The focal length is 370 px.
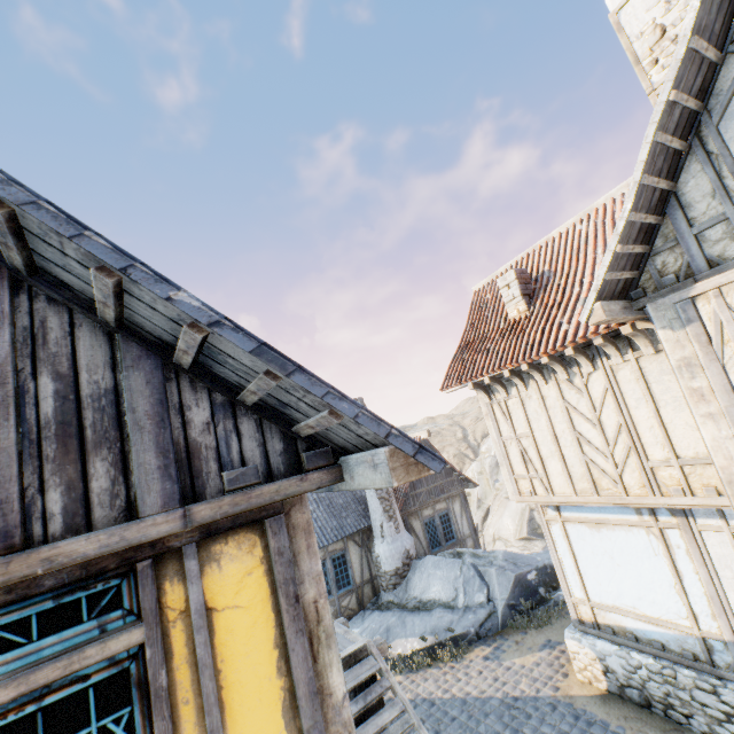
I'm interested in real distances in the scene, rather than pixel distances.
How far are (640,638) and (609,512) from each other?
7.99 ft

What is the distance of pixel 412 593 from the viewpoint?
510 inches

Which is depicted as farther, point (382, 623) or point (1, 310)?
point (382, 623)

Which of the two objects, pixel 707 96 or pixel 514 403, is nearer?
pixel 707 96

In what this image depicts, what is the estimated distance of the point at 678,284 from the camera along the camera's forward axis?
15.6 ft

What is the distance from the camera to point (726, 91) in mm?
4191

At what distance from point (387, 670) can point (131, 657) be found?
4935 mm

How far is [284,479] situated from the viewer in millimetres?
2516

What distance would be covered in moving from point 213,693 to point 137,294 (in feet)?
7.73

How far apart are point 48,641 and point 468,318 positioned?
1060 centimetres

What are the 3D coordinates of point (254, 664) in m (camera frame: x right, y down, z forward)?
(-0.73, 1.91, 2.36)

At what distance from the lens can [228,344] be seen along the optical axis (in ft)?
6.61

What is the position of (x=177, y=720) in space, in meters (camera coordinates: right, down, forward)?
(-1.08, 2.01, 2.09)

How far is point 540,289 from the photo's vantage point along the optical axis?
8.65 m

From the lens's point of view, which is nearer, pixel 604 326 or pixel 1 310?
pixel 1 310

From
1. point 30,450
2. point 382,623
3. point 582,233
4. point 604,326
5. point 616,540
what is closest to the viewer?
point 30,450

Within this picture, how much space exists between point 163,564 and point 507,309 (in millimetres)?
8642

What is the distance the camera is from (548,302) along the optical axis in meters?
8.12

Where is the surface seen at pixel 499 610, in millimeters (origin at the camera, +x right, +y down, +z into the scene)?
(3999, 7357, 11078)

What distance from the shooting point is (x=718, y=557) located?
236 inches

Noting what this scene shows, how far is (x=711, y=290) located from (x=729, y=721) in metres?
7.09

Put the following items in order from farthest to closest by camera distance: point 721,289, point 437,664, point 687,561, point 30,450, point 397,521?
point 397,521 > point 437,664 > point 687,561 > point 721,289 > point 30,450

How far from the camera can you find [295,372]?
6.94 feet
